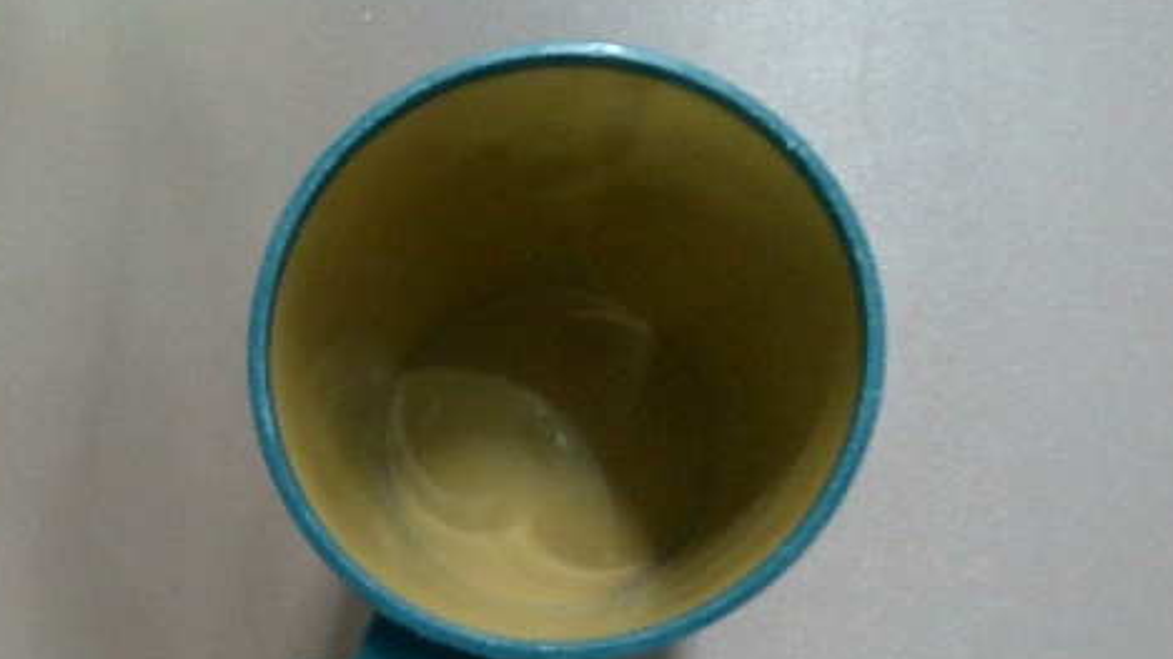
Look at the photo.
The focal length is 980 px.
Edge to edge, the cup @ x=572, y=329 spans 7.9 cm.
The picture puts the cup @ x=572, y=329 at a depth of 22.3 cm.
